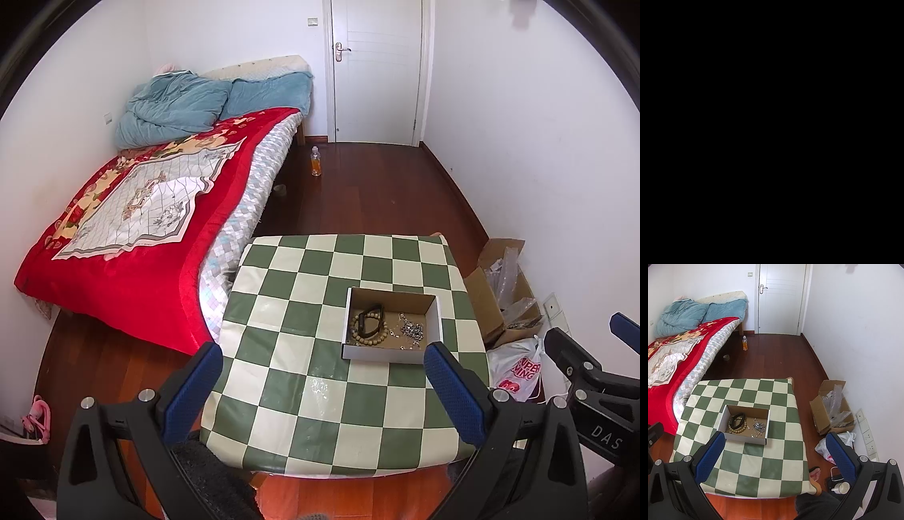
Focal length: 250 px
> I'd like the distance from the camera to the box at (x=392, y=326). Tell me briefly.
Its depth is about 48.6 cm.
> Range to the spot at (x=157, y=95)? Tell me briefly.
It's about 130.5 cm away.
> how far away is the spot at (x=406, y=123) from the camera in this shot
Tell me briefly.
Depth: 198.9 cm.
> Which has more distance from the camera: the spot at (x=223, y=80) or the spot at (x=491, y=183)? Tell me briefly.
It would be the spot at (x=223, y=80).
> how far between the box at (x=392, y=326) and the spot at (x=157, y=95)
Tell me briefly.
About 235.1 cm, straight-line.
